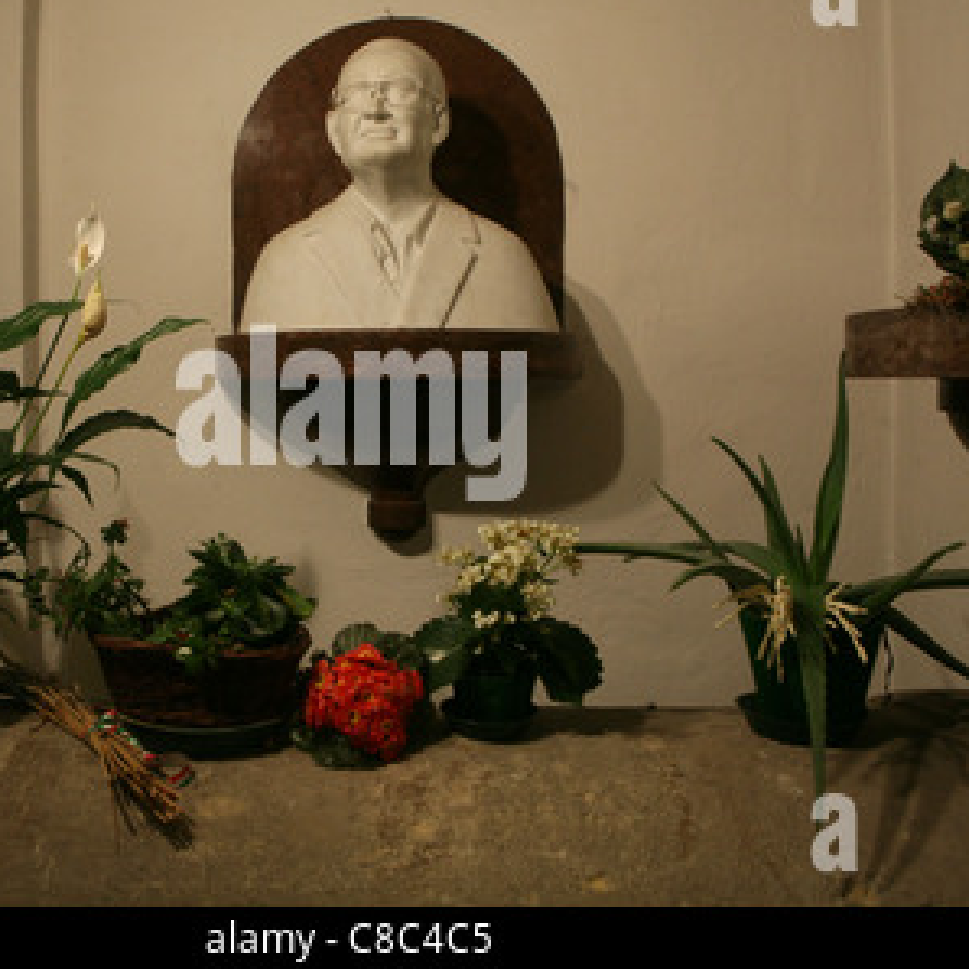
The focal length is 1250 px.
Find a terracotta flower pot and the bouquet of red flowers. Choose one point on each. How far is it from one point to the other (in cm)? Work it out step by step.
Terracotta flower pot: pixel (788, 687), depth ~ 192.6 cm
Bouquet of red flowers: pixel (362, 697), depth ~ 192.2 cm
Offset in the image plane ~ 65.9 cm
Depth offset = 192.6 - 192.2 = 0.4 cm
Total distance = sqrt(offset in the image plane**2 + depth offset**2) = sqrt(65.9**2 + 0.4**2) = 65.9 cm
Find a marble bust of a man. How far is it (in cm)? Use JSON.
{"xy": [395, 222], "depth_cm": 238.9}
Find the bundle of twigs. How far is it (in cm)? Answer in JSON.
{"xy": [108, 749], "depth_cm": 190.4}
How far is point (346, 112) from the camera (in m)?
2.323
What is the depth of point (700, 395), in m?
2.649
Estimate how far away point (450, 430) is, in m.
2.548
